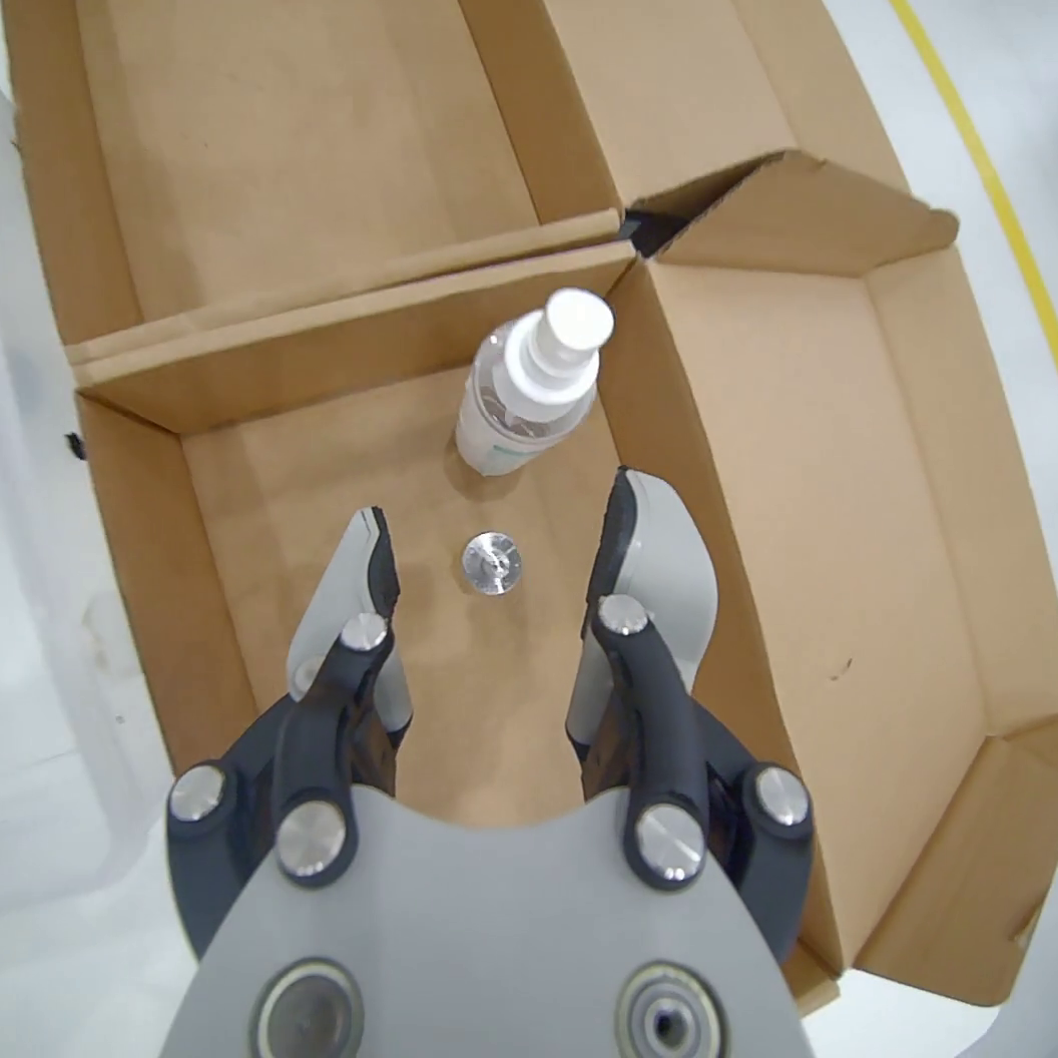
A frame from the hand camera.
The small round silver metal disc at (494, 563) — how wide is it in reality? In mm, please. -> I'd put it at 29 mm.
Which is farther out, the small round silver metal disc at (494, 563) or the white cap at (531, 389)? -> The small round silver metal disc is the more distant one.
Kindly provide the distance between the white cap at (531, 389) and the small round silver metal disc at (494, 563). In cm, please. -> I'd say 11.5 cm.
